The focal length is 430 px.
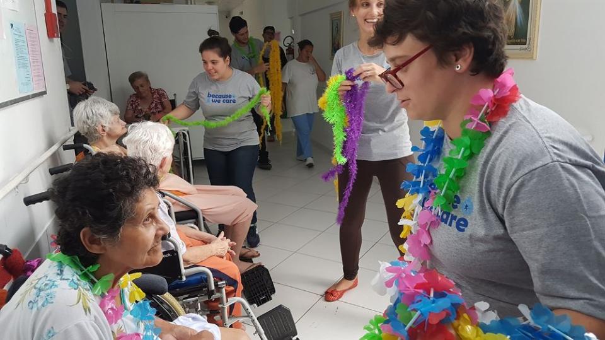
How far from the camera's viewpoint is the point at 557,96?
3000 millimetres

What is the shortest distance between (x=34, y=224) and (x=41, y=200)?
511mm

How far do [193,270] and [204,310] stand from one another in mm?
338

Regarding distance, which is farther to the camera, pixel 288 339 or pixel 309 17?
pixel 309 17

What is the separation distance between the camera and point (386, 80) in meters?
1.16

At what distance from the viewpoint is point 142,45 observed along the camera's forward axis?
19.1ft

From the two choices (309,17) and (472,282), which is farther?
(309,17)

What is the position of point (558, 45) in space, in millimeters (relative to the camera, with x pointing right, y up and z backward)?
(1757, 851, -2947)

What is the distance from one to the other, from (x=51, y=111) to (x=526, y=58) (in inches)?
130

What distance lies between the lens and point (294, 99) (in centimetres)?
648

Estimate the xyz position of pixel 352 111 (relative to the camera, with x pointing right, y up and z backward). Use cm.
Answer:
(28, 33, -242)

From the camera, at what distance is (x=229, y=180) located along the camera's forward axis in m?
3.62

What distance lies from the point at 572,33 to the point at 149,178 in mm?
2851

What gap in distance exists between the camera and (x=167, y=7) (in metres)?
5.83

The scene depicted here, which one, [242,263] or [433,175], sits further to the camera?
[242,263]

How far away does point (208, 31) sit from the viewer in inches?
209

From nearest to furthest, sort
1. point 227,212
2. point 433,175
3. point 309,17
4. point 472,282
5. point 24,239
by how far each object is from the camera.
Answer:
point 472,282 < point 433,175 < point 24,239 < point 227,212 < point 309,17

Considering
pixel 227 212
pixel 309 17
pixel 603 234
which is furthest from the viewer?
pixel 309 17

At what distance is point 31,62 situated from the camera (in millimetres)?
2266

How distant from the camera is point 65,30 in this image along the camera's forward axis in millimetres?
6277

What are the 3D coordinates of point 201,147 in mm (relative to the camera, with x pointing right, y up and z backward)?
(-1523, 344, -6512)

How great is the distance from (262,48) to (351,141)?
11.6 ft

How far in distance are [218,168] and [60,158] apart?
1147 mm
